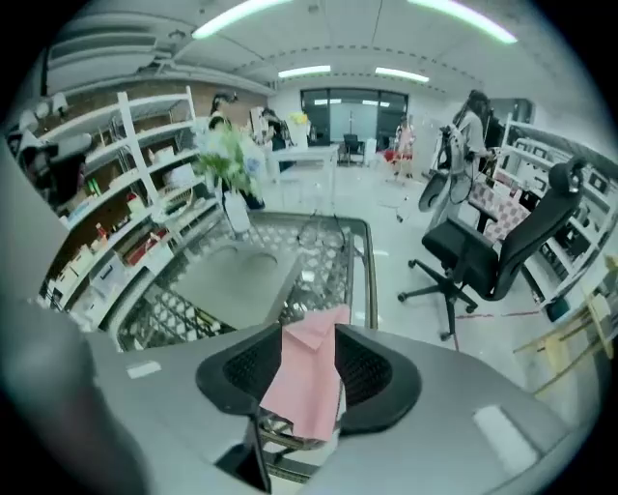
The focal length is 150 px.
hey which is further back, the spot at 291,261 or the spot at 314,206
Answer:
the spot at 314,206
hey which is further back, the spot at 430,261 or the spot at 362,307
Answer:
the spot at 430,261
hey which is further back, the spot at 353,147 or the spot at 393,187
Answer:
the spot at 353,147
the camera and the spot at 349,162 less than 220 cm apart? True or false?
Answer:
false
Can you measure the spot at 430,261 to the spot at 362,307, in cm?
Answer:
141 cm
Checking: how far is the spot at 349,162 from the spot at 314,206, in cm?
Answer:
315 cm
